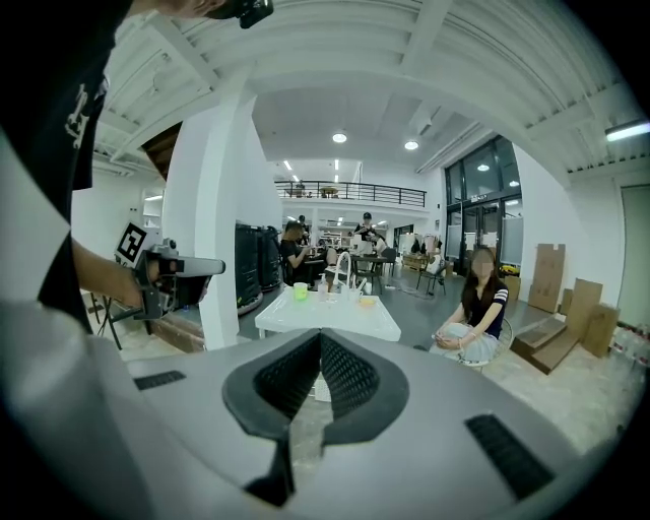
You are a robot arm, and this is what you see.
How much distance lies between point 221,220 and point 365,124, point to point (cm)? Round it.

approx 666 centimeters

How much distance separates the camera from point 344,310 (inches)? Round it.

Approximately 36 inches.

